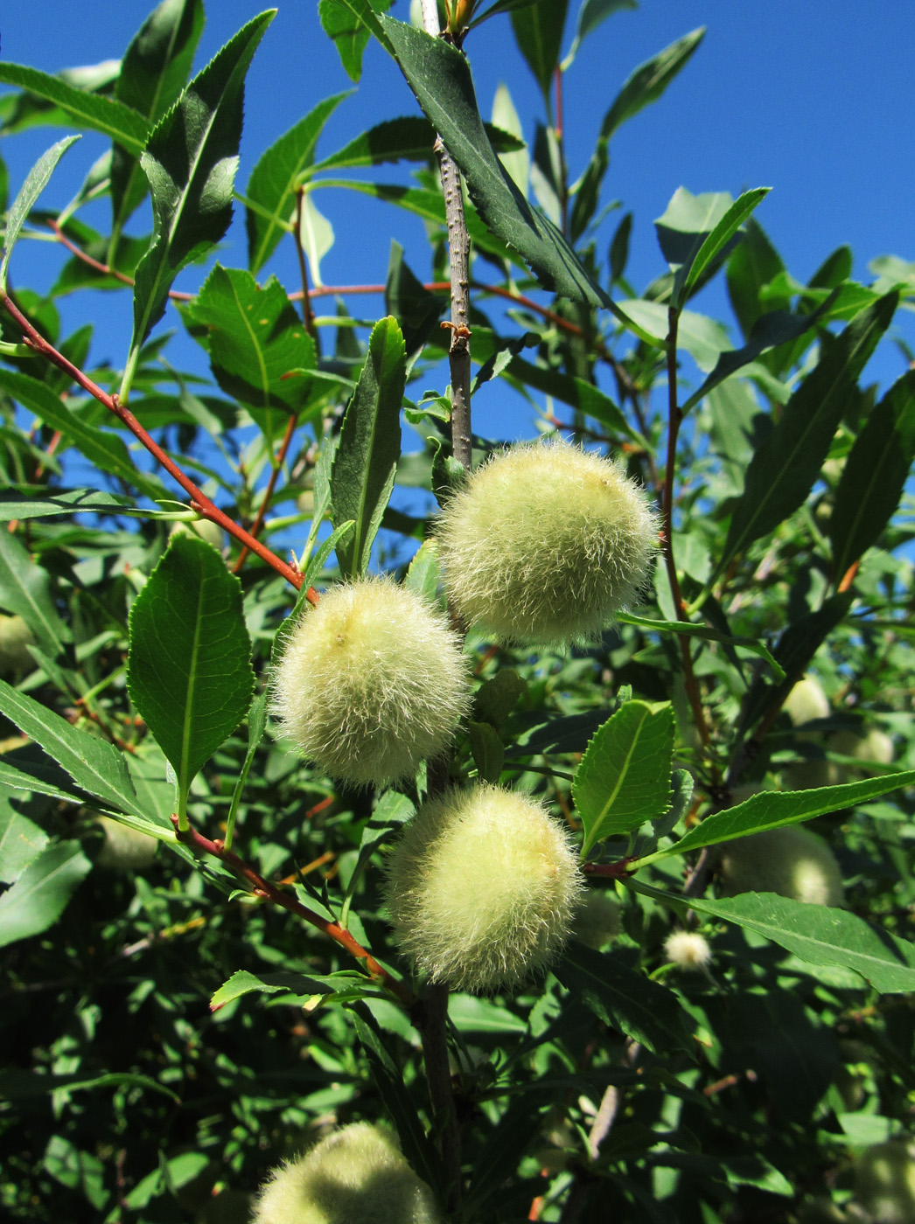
For a two-finger grasp, how wide is the pale yellow-green fruit @ x=547, y=545?
a: 11 millimeters b: 22 millimeters c: 3 millimeters d: 6 millimeters
=> b
From the image, estimate how long the serrated leaf @ x=192, y=174 really is.
a: 39 millimeters b: 67 millimeters c: 115 millimeters d: 197 millimeters
=> a
If you stretched a string from the pale yellow-green fruit @ x=547, y=545 straight to the brown branch @ x=294, y=908, how long would it be?
a: 149 millimeters b: 45 millimeters c: 270 millimeters d: 82 millimeters
=> b
